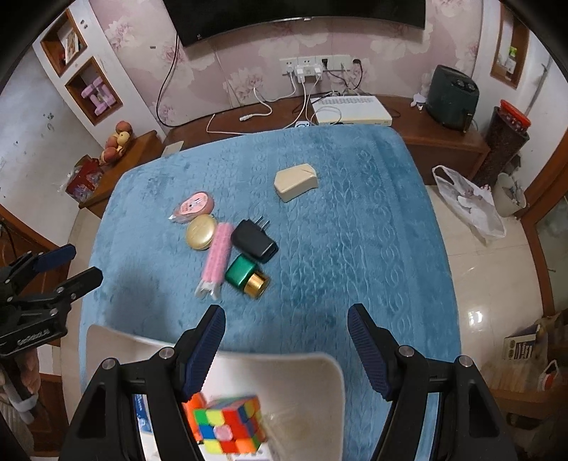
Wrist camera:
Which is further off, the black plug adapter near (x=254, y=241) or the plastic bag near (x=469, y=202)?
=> plastic bag
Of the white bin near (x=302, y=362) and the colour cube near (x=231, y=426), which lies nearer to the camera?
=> colour cube
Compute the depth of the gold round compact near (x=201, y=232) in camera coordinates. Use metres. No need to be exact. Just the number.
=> 0.29
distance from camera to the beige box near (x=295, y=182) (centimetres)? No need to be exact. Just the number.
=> 28
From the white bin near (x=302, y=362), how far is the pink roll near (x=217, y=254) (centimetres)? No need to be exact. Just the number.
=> 16
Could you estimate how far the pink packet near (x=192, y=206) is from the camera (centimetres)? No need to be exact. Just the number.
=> 31
